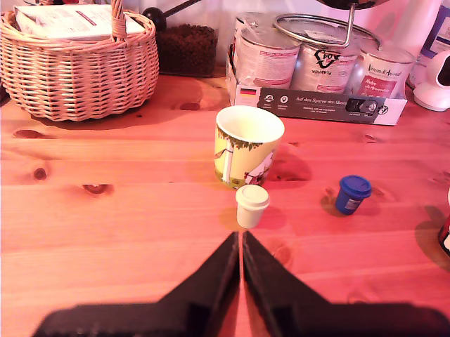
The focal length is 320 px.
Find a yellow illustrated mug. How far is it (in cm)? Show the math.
Pixel: (249, 131)
Opposite edges: (214, 145), (275, 148)
Size in pixels = sqrt((275 - 214)^2 + (148 - 145)^2) = 61 px
Physical size ≈ 7.4 cm
Distance = focal length * physical size / size in pixels = 320 * 7.4 / 61 = 38.8 cm
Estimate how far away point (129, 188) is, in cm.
36.3
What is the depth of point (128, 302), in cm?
26.8
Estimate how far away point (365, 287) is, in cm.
31.4
